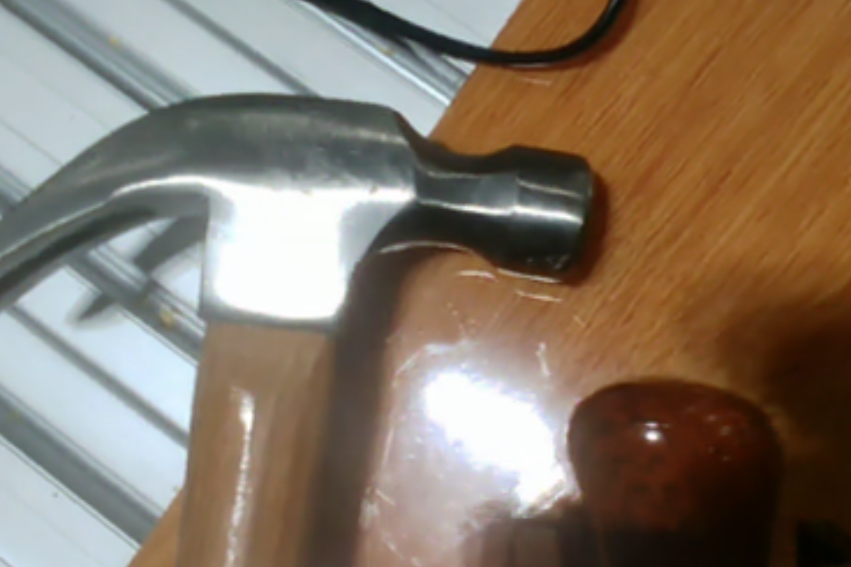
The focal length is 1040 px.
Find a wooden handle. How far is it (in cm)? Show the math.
Pixel: (264, 376)
Opposite edges: (183, 519), (309, 537)
Size in pixels = √((309 − 183)² + (537 − 519)²) = 127 px
Real size ≈ 2.6 cm
Distance from the camera = focal length × real size / size in pixels = 1040 × 2.6 / 127 = 21.3 cm
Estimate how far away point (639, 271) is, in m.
0.255
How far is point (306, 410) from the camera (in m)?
0.221
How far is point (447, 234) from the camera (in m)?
0.226
